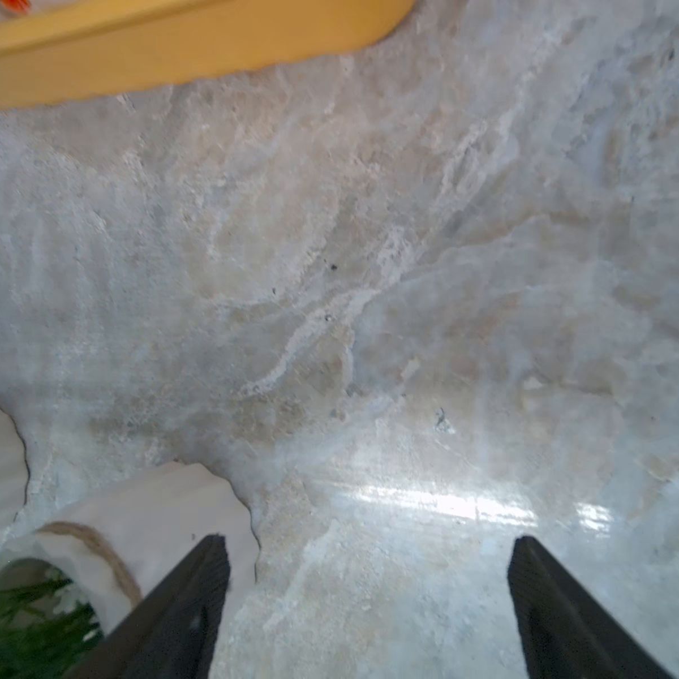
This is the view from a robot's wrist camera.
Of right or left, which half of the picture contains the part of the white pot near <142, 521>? Left.
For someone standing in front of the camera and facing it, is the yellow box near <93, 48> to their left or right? Right.
